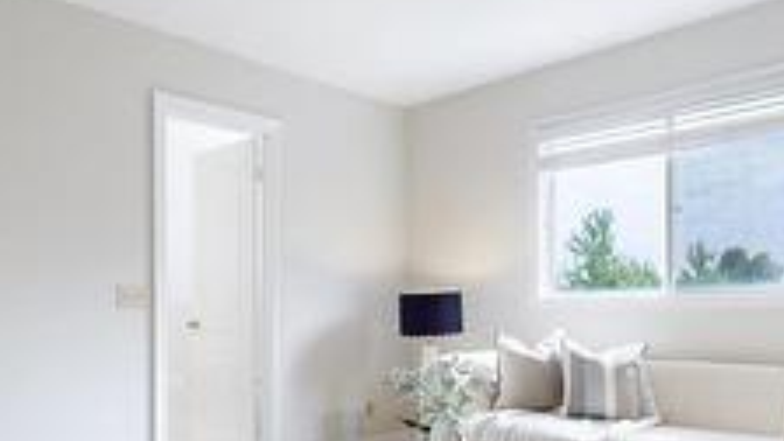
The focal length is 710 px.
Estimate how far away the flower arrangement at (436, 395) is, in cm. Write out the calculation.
Opposite edges: (397, 403), (481, 377)
Real size ≈ 32.1 cm
Size in pixels = sqrt((481 - 397)^2 + (403 - 377)^2) = 88 px
Distance = focal length * real size / size in pixels = 710 * 32.1 / 88 = 259.0 cm
